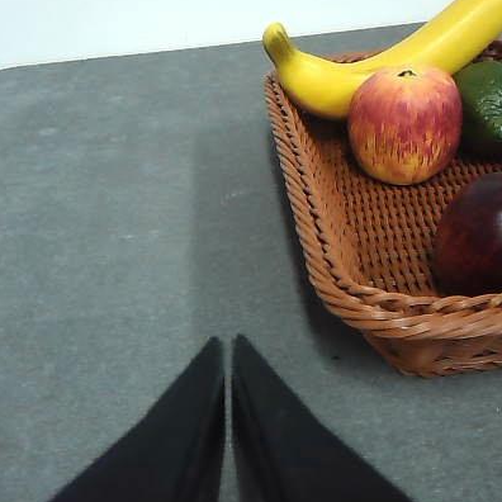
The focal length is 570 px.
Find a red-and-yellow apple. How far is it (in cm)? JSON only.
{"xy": [405, 124], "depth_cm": 33.8}
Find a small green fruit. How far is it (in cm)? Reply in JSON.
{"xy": [496, 105], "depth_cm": 35.7}
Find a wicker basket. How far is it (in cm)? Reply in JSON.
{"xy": [446, 322], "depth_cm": 20.4}
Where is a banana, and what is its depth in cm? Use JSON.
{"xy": [413, 39], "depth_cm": 40.2}
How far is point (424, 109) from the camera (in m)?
0.34
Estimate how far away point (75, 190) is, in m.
0.43
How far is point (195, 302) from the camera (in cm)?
31.2
